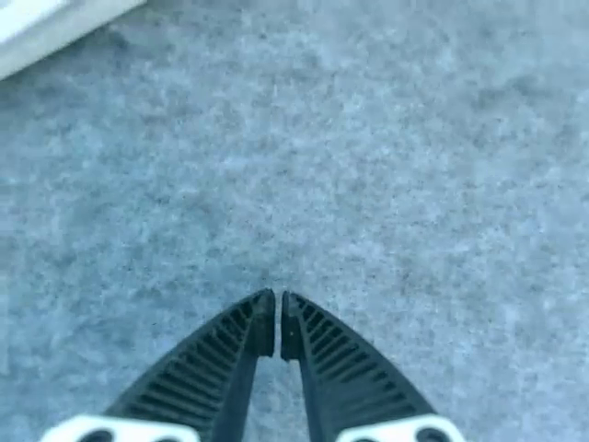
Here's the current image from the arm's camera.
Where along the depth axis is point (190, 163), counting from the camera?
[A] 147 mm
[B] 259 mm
[A]
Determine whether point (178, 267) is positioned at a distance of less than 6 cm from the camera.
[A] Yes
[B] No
[B]
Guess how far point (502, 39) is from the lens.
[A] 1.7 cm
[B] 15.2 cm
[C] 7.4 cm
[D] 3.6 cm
[B]
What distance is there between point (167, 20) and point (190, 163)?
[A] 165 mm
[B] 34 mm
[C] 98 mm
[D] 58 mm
[D]
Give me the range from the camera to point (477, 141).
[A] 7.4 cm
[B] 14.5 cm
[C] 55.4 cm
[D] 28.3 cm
[B]
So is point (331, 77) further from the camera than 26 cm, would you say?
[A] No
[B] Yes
[A]
